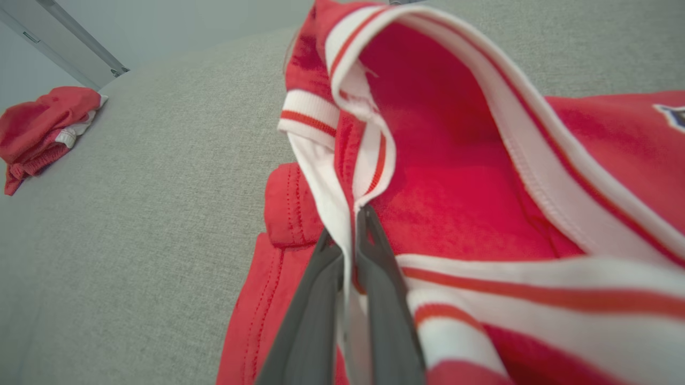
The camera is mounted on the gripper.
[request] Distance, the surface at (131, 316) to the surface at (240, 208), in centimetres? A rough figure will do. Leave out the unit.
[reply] 10
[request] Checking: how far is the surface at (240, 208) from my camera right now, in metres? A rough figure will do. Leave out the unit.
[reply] 0.17
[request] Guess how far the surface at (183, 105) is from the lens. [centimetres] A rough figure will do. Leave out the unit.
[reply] 28
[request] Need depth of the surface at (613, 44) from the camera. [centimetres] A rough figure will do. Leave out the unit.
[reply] 15
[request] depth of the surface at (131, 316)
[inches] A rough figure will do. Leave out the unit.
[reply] 6
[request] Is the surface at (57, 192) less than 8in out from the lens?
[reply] nope
